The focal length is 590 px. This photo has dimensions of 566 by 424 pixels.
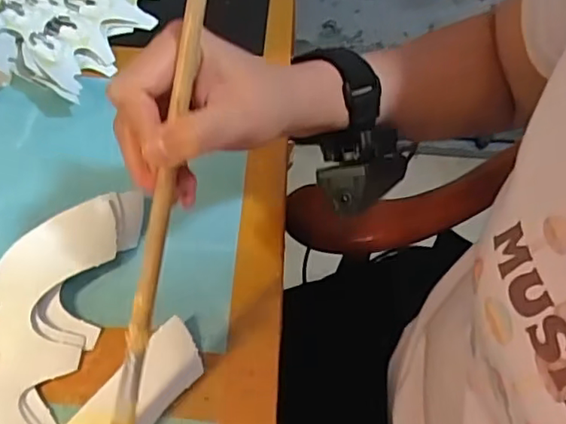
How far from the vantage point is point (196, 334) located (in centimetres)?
38.0

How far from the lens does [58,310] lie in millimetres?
368

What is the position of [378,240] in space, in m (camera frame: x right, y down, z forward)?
(0.083, 0.025, 0.539)

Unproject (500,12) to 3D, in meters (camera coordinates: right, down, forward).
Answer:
(0.140, -0.130, 0.402)

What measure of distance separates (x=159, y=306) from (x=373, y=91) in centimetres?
19.1

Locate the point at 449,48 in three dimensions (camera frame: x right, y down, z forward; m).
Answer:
(0.106, -0.105, 0.394)

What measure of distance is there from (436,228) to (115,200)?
0.285 m

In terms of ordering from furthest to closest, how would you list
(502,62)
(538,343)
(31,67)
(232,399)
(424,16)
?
(424,16)
(31,67)
(502,62)
(232,399)
(538,343)

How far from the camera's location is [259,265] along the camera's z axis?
0.410 meters

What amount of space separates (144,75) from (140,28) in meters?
0.305

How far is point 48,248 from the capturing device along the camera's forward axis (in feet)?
1.218

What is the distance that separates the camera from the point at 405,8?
4.003 feet

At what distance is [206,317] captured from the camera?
0.386 metres

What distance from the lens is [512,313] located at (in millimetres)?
275

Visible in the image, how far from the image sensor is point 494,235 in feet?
0.967

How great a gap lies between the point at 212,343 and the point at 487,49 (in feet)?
0.847

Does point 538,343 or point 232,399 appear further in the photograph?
point 232,399

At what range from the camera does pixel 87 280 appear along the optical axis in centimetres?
39.1

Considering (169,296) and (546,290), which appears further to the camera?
(169,296)

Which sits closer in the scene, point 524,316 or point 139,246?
point 524,316

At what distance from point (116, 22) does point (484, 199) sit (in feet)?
1.204

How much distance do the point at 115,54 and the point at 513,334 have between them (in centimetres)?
41.1

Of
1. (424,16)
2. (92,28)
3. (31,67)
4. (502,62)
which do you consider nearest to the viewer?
(502,62)
